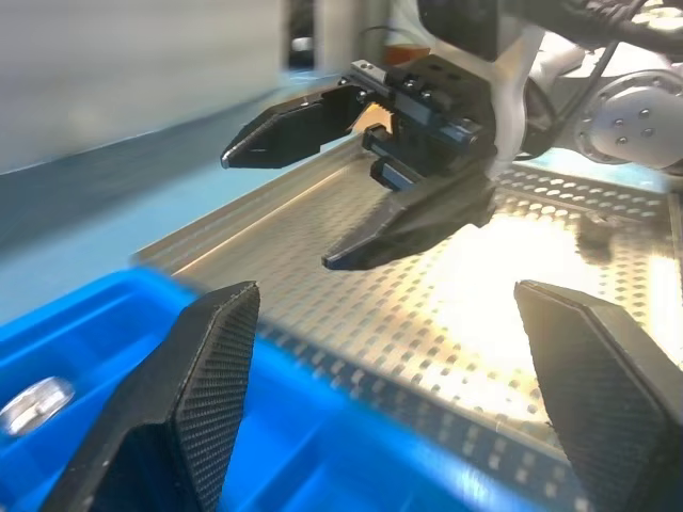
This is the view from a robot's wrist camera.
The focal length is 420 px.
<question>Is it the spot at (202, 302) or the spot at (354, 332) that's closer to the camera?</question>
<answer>the spot at (202, 302)</answer>
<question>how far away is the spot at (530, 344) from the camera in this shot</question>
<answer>10 centimeters</answer>
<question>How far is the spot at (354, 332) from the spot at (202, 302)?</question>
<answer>25 centimeters</answer>
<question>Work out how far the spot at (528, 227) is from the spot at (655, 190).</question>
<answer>15 centimeters</answer>
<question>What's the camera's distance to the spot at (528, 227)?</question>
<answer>46 centimeters</answer>
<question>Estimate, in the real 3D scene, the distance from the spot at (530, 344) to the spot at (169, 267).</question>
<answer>35 centimeters</answer>
